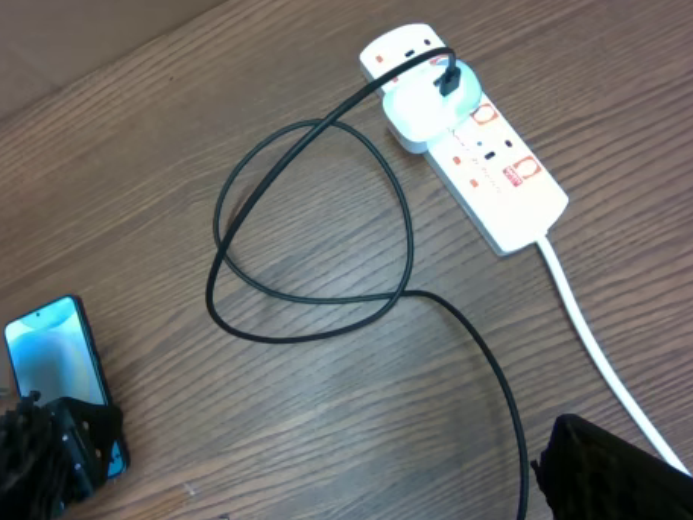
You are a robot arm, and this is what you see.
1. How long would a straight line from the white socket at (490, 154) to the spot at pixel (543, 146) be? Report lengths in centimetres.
approx. 5.5 cm
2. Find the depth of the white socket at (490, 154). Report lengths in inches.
approx. 15.1 in
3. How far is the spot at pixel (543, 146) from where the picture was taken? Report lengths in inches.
approx. 16.1 in
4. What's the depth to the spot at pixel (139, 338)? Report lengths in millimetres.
approx. 410 mm
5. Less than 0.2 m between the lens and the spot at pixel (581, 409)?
no
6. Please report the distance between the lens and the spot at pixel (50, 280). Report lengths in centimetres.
approx. 42.7 cm
